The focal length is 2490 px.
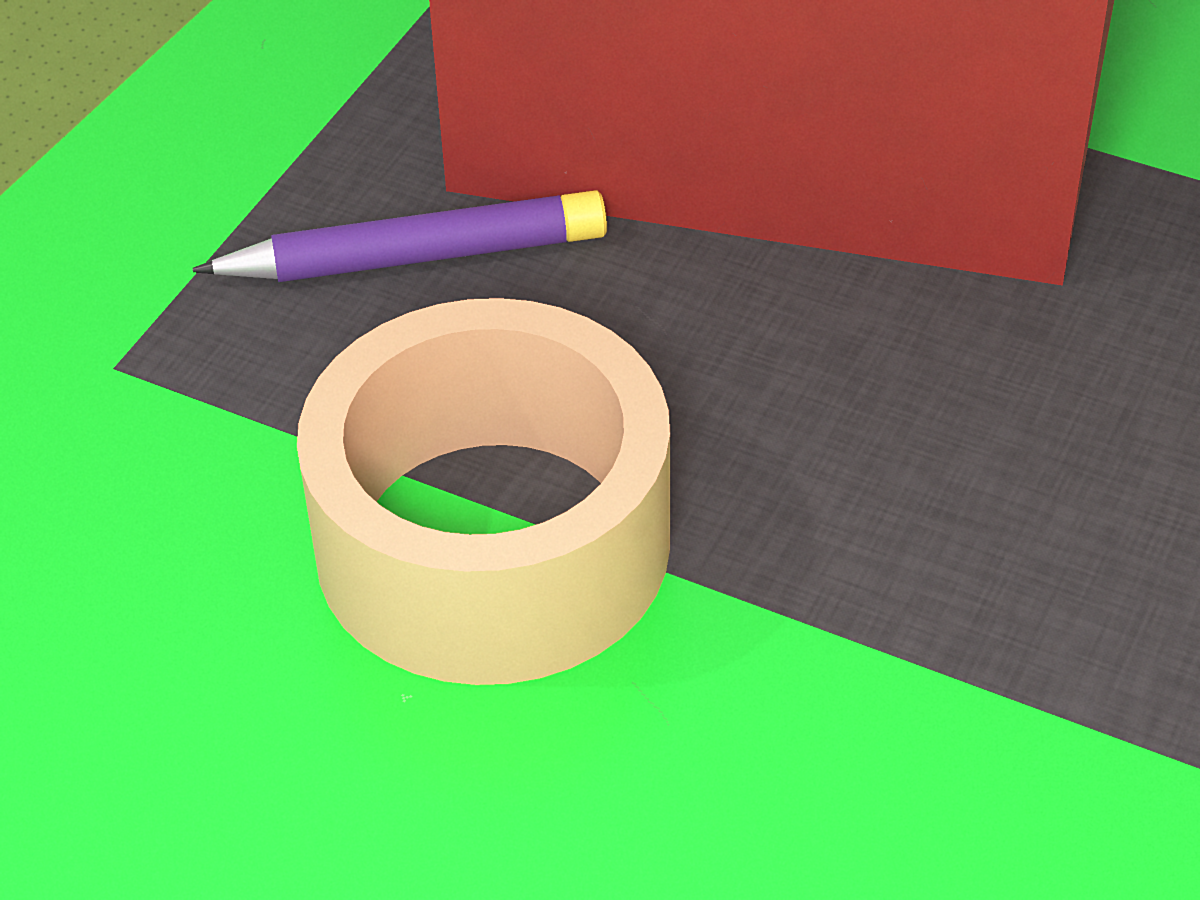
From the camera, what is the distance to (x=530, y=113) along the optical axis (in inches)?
30.58

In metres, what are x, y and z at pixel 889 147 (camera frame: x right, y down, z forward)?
(0.087, -0.091, 0.751)

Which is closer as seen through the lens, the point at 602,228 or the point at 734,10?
the point at 734,10

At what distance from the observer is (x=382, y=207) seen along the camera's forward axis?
80.6 cm

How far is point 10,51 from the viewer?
2.179 m

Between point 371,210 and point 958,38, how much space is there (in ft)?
0.664

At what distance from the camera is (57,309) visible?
2.550ft

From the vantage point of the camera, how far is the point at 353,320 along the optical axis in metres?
0.771

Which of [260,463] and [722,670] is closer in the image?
[722,670]

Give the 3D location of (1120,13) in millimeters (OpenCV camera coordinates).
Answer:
(181, -152, 866)

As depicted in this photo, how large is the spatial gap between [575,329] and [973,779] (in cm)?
16.6

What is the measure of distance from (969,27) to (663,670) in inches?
8.04

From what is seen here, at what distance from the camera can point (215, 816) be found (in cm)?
64.8

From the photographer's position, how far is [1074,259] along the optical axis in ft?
2.566

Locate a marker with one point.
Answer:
(418,238)

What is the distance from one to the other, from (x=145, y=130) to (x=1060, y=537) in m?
0.338

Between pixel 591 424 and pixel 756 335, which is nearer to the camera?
pixel 591 424

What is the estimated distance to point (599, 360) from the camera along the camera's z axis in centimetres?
68.9
